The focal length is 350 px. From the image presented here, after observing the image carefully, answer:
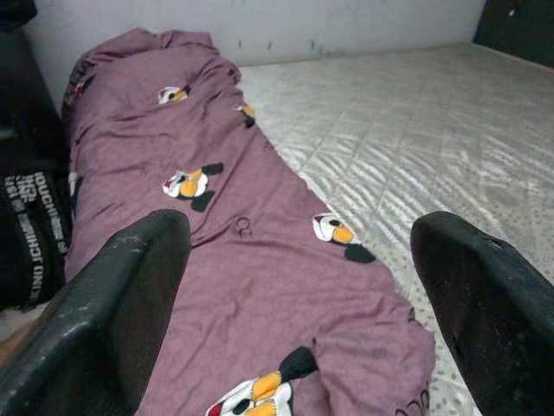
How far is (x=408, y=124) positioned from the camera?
0.981 meters

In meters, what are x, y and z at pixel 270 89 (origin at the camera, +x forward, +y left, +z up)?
(1.162, 0.032, 0.391)

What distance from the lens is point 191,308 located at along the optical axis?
1.604ft

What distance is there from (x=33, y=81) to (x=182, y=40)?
458 millimetres

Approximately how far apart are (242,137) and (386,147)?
0.357 meters

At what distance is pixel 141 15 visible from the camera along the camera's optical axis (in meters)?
1.124

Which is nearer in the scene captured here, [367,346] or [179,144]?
[367,346]

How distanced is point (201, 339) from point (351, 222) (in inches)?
13.59

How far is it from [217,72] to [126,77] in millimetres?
269

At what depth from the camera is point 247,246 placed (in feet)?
1.897

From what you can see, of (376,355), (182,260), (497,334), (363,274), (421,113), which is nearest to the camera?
(497,334)

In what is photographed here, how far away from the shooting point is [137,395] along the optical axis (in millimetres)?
72

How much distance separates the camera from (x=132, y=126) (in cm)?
86.8

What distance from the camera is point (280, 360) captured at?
43.1 cm

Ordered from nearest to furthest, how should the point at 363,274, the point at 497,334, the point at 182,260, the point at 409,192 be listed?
the point at 497,334 → the point at 182,260 → the point at 363,274 → the point at 409,192

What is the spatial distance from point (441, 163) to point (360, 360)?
23.56 inches

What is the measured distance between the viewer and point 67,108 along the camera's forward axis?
3.653 feet

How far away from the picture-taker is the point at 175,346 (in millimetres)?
445

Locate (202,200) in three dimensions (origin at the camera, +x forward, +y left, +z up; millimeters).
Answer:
(675, 148, 14)

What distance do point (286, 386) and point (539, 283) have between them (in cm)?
39.0

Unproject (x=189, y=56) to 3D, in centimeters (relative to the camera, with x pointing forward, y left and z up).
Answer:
(111.8, 29.0, 48.2)

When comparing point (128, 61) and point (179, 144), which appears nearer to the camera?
point (179, 144)

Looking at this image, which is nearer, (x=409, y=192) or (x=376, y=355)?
(x=376, y=355)
